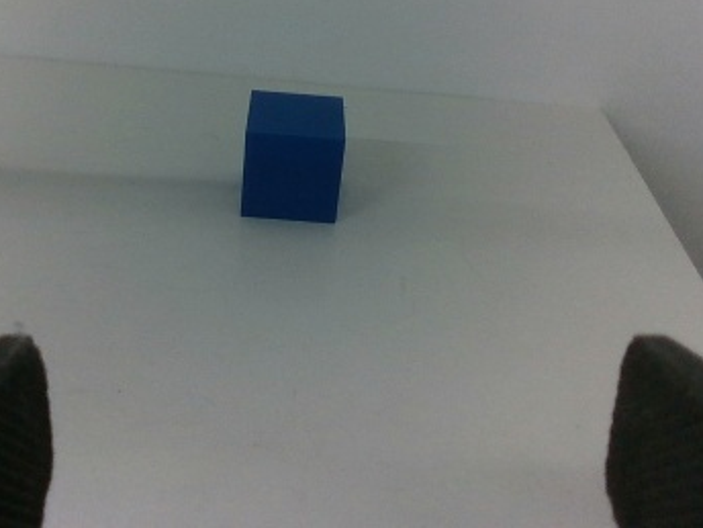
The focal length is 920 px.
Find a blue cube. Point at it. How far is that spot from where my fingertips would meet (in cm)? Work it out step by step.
Where the fingertips would meet: at (325, 413), depth ≈ 11.9 cm
Blue cube: at (297, 121), depth ≈ 47.6 cm
Ahead = object depth - fingertip depth = 47.6 - 11.9 = 35.7 cm
Right of the fingertips ≈ 0.8 cm
Down from the fingertips ≈ -5.4 cm
Total distance = sqrt(ahead^2 + right^2 + down^2) = sqrt(35.7^2 + 0.8^2 + (-5.4)^2) = 36.1 cm
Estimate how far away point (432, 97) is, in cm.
65.6
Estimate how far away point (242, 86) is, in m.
0.642
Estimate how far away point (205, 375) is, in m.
0.381
